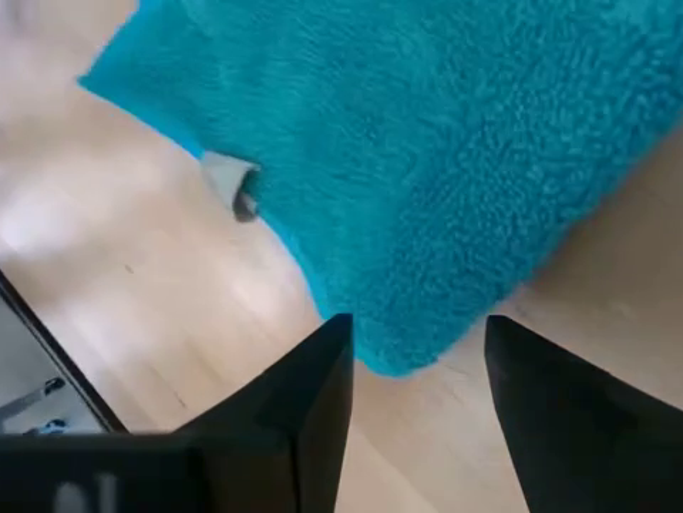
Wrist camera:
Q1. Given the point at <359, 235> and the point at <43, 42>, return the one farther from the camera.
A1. My answer is the point at <43, 42>.

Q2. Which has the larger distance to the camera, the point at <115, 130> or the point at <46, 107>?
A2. The point at <46, 107> is the more distant one.

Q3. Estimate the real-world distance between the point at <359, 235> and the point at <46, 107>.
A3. About 21 centimetres.

